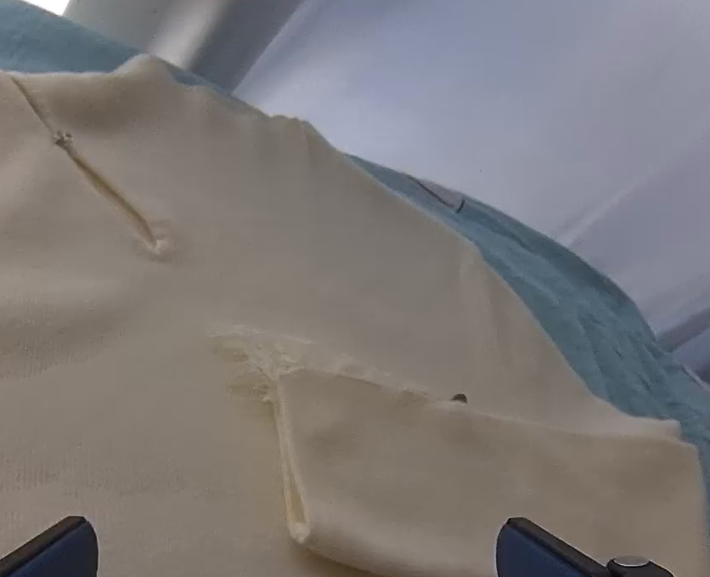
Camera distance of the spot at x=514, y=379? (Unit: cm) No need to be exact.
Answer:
35 centimetres
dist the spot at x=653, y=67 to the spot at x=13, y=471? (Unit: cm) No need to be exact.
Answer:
51 centimetres
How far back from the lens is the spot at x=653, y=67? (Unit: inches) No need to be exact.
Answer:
18 inches
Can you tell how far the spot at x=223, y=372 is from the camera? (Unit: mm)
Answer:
236 millimetres
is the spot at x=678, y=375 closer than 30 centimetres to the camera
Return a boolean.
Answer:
false
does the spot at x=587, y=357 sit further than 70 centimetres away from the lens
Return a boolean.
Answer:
false
